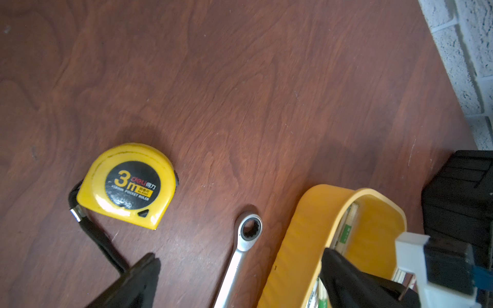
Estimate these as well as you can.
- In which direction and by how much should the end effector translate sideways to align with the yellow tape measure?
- 8.1 centimetres left
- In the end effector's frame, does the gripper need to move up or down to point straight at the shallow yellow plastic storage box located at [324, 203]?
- down
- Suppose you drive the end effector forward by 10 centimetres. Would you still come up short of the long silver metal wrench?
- no
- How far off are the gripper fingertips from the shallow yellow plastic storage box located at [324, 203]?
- 13.6 centimetres
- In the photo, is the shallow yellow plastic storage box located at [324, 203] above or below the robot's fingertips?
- above
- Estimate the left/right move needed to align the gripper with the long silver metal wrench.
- 0.6 centimetres right
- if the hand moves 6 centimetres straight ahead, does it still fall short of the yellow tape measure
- no
